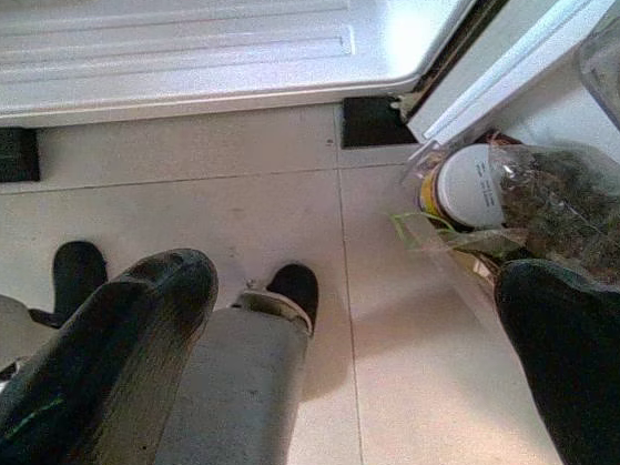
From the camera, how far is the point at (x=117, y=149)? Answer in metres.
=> Looks like 0.616 metres.
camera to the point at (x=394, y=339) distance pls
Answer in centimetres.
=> It's roughly 63.0 centimetres from the lens.
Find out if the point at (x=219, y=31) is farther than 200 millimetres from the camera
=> yes
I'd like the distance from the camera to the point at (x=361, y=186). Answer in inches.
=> I'd estimate 24.6 inches.
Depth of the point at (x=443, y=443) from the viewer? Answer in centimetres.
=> It's 63.1 centimetres away.
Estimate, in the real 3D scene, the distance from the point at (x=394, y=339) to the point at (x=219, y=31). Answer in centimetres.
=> 46.0 centimetres
